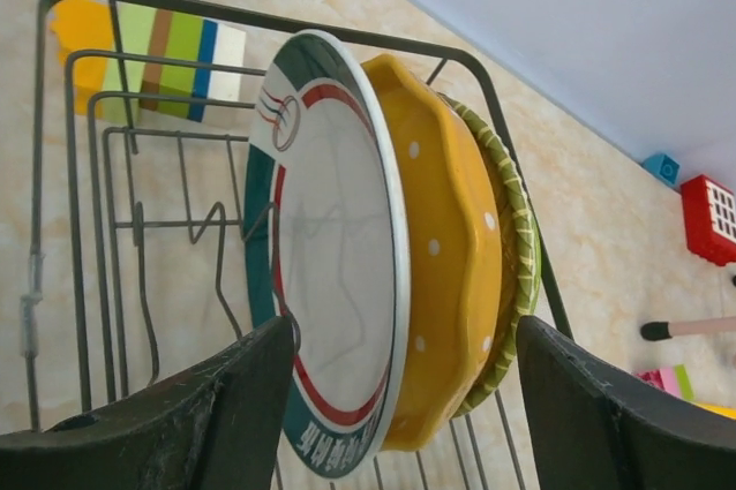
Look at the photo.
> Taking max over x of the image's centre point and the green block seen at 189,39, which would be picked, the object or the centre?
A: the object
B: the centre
B: the centre
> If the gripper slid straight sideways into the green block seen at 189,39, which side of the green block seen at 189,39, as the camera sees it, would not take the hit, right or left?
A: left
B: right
A: left
